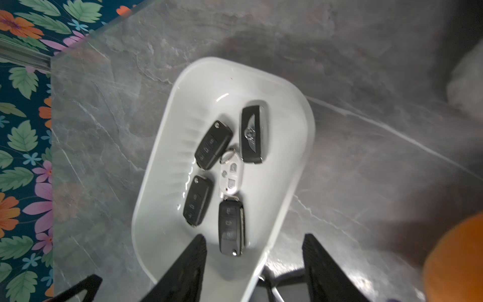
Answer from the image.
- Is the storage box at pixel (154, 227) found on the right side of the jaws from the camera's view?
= No
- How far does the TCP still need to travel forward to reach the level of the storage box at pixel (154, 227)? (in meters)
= 0.084
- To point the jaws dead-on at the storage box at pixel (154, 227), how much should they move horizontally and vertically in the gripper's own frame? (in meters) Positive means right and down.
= -0.118, 0.090
